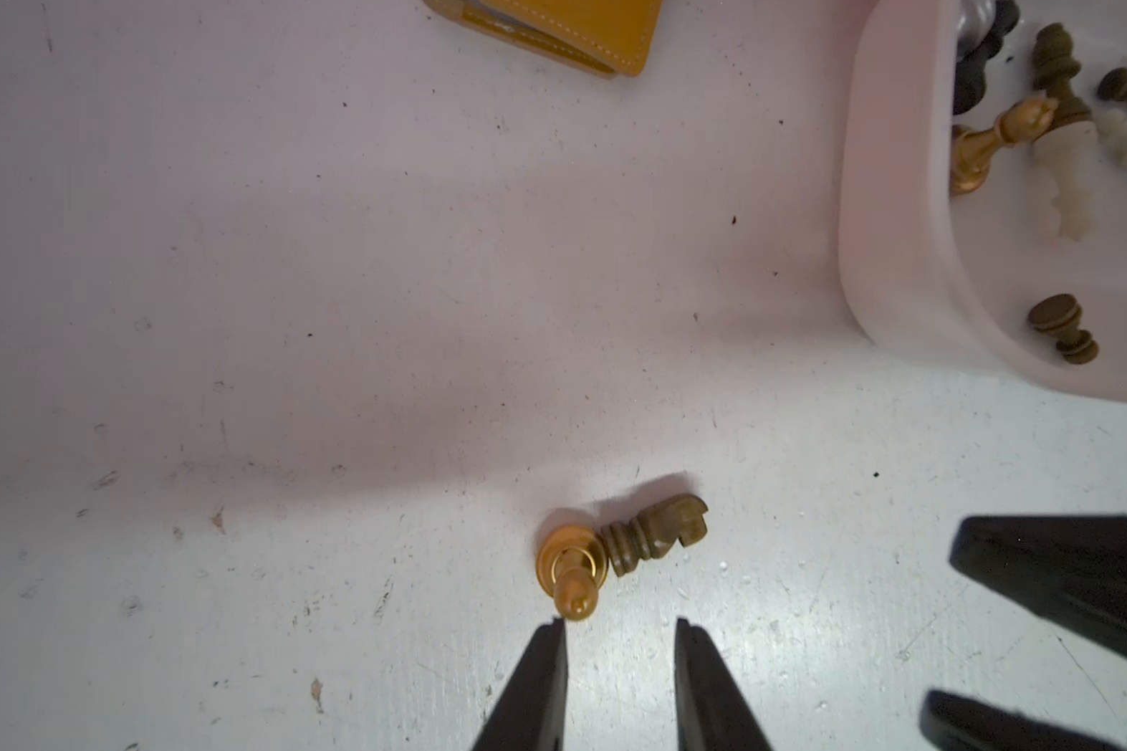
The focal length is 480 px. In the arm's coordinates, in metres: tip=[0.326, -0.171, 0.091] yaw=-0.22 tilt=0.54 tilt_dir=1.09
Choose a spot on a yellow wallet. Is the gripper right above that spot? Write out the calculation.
Yellow wallet: at (578, 10)
Spot straight below the gripper: (584, 549)
Error right in the image ~ -0.003 m
Error up in the image ~ 0.171 m
Image right, in the arm's axes = (cos(yaw), sin(yaw)) = (cos(-0.22), sin(-0.22)) = (0.976, -0.218)
Image up, in the arm's axes = (-sin(yaw), cos(yaw)) = (0.218, 0.976)
Move = error right * image right + error up * image up = -0.003 * (0.976, -0.218) + 0.171 * (0.218, 0.976) = (0.034, 0.168) m
Goal = tip + move = (0.326, -0.171) + (0.034, 0.168) = (0.360, -0.003) m
Distance to move = sqrt(0.034**2 + 0.168**2) = 0.171 m
Lined up (within 0.02 m)? 0.171 >= 0.02, so no
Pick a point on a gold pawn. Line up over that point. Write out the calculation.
Gold pawn: at (1022, 124)
Spot straight below the gripper: (584, 549)
Error right in the image ~ 0.144 m
Error up in the image ~ 0.135 m
Image right, in the arm's axes = (cos(yaw), sin(yaw)) = (cos(-0.22), sin(-0.22)) = (0.976, -0.218)
Image up, in the arm's axes = (-sin(yaw), cos(yaw)) = (0.218, 0.976)
Move = error right * image right + error up * image up = 0.144 * (0.976, -0.218) + 0.135 * (0.218, 0.976) = (0.170, 0.100) m
Goal = tip + move = (0.326, -0.171) + (0.170, 0.100) = (0.496, -0.071) m
Distance to move = sqrt(0.170**2 + 0.100**2) = 0.197 m
Lined up before moving (within 0.02 m)? 0.197 >= 0.02, so no
